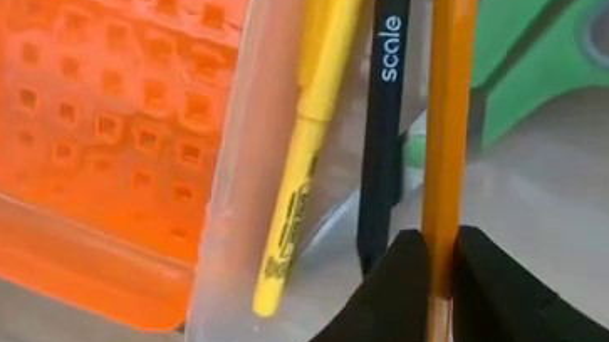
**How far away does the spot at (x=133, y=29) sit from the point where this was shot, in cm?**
Close to 20.4 centimetres.

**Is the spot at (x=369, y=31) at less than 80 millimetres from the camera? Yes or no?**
No.

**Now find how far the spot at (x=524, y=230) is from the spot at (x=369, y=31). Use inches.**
I get 3.0 inches.

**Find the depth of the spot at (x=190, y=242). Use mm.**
Around 219 millimetres.

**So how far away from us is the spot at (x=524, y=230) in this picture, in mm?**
The spot at (x=524, y=230) sits about 159 millimetres away.

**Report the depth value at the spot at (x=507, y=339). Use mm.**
Roughly 61 millimetres from the viewpoint.

